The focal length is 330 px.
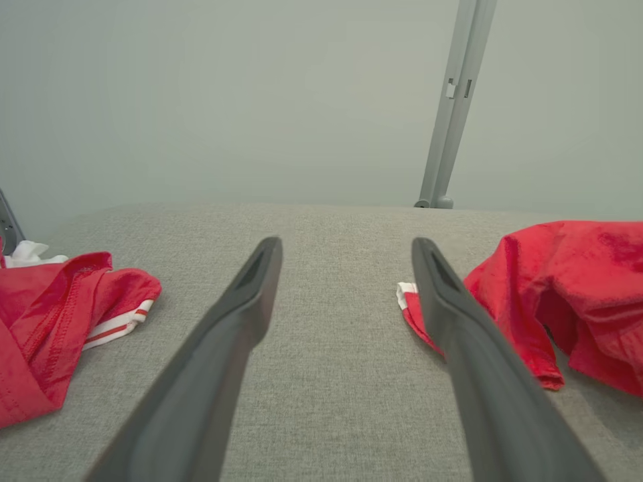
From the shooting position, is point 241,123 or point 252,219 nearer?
point 252,219

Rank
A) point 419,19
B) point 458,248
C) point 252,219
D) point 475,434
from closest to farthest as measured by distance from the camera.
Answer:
point 475,434, point 458,248, point 252,219, point 419,19

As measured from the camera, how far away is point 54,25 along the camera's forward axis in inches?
22.16

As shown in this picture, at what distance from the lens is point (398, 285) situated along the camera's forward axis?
279 mm

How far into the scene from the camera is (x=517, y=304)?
0.223 m

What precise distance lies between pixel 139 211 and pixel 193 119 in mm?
322

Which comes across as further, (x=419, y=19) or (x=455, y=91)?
(x=455, y=91)

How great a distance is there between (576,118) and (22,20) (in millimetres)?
1078

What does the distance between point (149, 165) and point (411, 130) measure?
560mm

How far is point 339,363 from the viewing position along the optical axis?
228mm

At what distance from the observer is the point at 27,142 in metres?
0.679

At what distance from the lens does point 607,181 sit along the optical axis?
2.354 ft

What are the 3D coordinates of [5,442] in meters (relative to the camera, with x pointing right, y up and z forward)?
(-0.179, -0.114, 0.184)

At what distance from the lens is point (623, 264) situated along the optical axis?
0.644 ft

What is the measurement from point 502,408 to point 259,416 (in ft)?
0.571

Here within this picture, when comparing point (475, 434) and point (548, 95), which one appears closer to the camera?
point (475, 434)

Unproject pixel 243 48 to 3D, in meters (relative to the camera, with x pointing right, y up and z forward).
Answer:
(-0.141, 0.351, 0.585)

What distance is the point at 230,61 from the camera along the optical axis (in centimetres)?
59.6

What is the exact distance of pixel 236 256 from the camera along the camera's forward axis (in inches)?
12.78

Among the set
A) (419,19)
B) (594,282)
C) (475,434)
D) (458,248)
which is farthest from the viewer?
(419,19)

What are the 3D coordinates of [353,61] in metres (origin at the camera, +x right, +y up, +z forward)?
(0.060, 0.334, 0.593)

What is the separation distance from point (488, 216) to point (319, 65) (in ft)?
1.343

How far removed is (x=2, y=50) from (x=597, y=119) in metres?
1.177
